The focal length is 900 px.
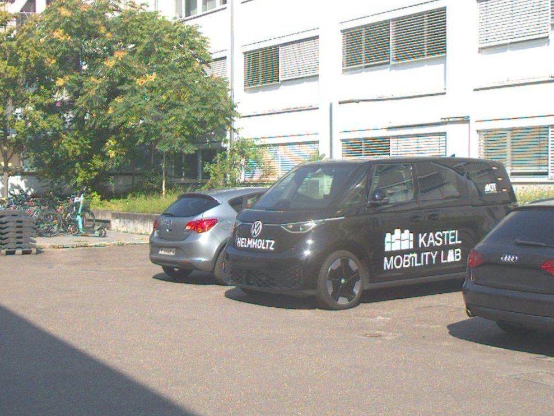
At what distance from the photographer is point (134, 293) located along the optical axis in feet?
42.9

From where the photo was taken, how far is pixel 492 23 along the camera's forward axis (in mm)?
22397

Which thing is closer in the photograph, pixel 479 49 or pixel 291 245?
pixel 291 245

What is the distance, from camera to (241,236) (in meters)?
12.2

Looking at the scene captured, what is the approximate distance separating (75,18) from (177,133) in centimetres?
516

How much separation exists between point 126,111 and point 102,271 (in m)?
11.1

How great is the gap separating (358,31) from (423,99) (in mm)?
3815

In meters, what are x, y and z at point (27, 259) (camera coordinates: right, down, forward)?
(-5.37, 1.06, 19.17)

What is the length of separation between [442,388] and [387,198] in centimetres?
504

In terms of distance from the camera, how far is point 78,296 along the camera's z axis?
1252 cm

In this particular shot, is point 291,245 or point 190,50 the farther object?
point 190,50

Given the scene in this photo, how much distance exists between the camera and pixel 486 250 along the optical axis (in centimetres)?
907

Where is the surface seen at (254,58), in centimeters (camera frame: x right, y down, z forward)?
(-80, -500, 3158)

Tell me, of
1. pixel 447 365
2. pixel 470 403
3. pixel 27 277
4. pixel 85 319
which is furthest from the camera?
pixel 27 277

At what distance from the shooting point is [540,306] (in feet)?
27.7

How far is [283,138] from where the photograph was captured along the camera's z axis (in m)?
29.5

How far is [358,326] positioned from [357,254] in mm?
1501

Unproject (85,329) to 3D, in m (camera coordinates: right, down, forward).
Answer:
(-2.09, 1.27, 9.80)

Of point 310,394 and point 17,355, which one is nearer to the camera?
point 310,394

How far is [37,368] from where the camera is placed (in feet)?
25.3

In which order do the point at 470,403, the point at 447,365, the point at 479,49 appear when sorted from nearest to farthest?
1. the point at 470,403
2. the point at 447,365
3. the point at 479,49

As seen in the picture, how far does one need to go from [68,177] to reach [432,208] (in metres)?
19.9

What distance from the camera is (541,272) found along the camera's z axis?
27.7 ft
